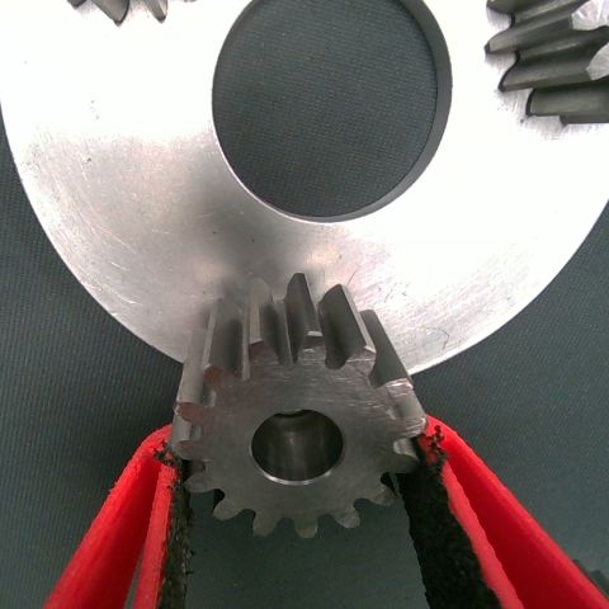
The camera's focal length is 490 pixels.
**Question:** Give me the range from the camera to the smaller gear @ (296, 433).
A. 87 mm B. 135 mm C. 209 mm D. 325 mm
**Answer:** A

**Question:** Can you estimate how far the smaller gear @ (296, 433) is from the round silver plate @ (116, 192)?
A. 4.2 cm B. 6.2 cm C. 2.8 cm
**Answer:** B

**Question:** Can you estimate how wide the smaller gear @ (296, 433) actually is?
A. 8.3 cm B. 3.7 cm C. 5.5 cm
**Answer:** B

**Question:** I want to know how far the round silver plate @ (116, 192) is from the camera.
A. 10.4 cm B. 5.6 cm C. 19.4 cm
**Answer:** A

